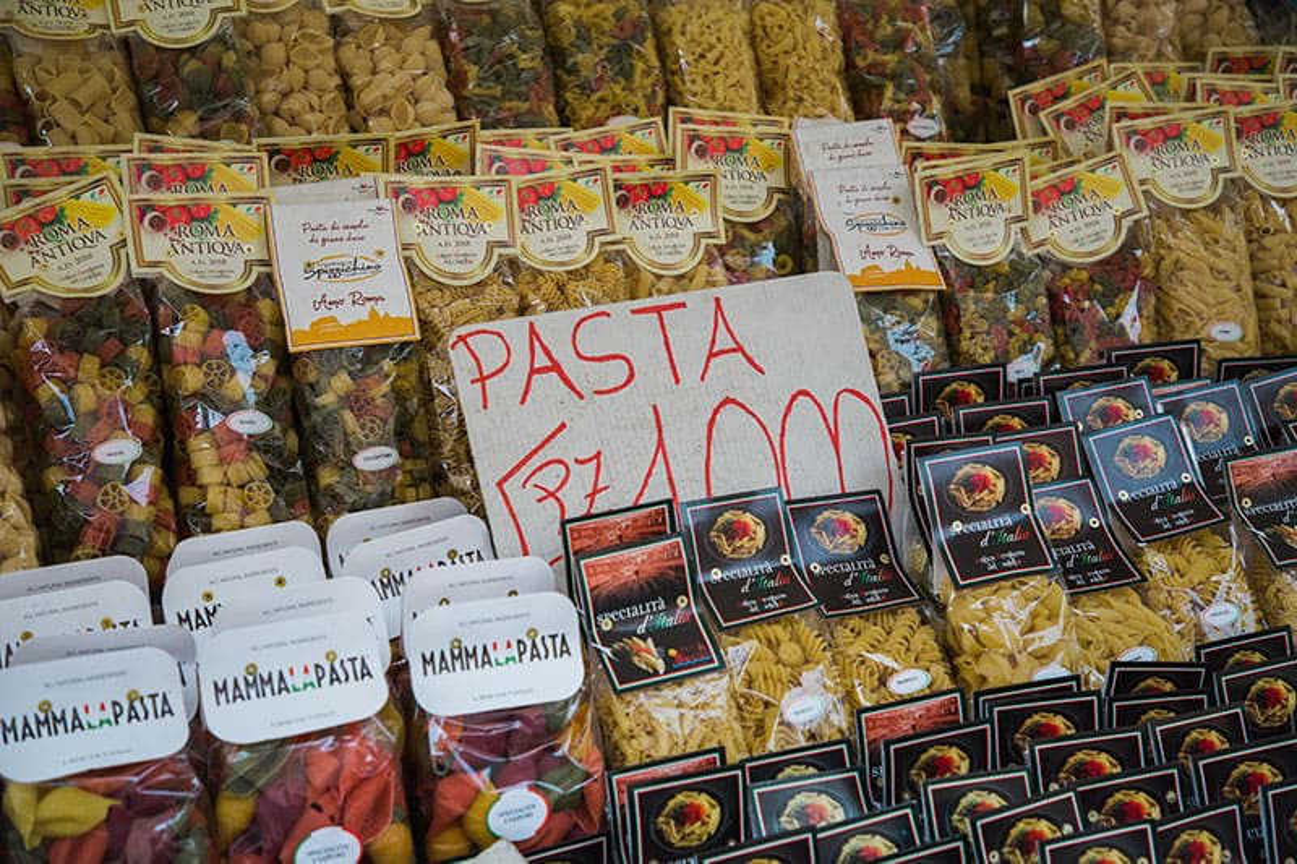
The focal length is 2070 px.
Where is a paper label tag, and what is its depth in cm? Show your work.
Pixel: (291, 678)
Edge pixels: (201, 692), (378, 662)
Apparent span = sqrt((378 - 201)^2 + (692 - 662)^2) = 180 px
True span: about 10.9 cm
Depth = focal length * true span / apparent span = 2070 * 10.9 / 180 = 125.3 cm
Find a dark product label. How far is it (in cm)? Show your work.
Pixel: (646, 615)
Edge pixels: (618, 550), (672, 678)
Apparent span = sqrt((672 - 618)^2 + (678 - 550)^2) = 139 px
True span: about 9.3 cm
Depth = focal length * true span / apparent span = 2070 * 9.3 / 139 = 138.5 cm
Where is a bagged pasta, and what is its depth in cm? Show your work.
Pixel: (221, 362)
Edge pixels: (192, 196), (250, 527)
Apparent span = sqrt((250 - 192)^2 + (527 - 196)^2) = 336 px
True span: about 24.8 cm
Depth = focal length * true span / apparent span = 2070 * 24.8 / 336 = 152.8 cm
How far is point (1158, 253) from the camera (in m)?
1.758
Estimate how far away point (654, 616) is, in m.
1.387
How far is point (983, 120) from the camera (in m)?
2.025
